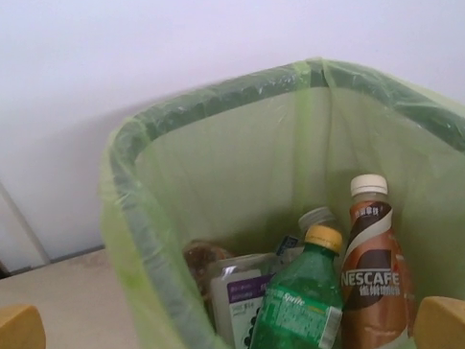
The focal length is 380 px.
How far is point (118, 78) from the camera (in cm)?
43.5
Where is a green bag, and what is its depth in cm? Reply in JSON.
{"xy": [222, 163], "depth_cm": 35.8}
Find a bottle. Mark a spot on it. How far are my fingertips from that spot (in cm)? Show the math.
Where the fingertips would meet: at (225, 317), depth ≈ 9.4 cm
Bottle: at (299, 316), depth ≈ 27.8 cm
Ahead = object depth - fingertip depth = 27.8 - 9.4 = 18.4 cm
Right of the fingertips ≈ 5.7 cm
Down from the fingertips ≈ 6.7 cm
Straight-line distance = sqrt(ahead^2 + right^2 + down^2) = sqrt(18.4^2 + 5.7^2 + 6.7^2) = 20.4 cm
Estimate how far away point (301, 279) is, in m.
0.294
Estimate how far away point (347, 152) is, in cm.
37.1
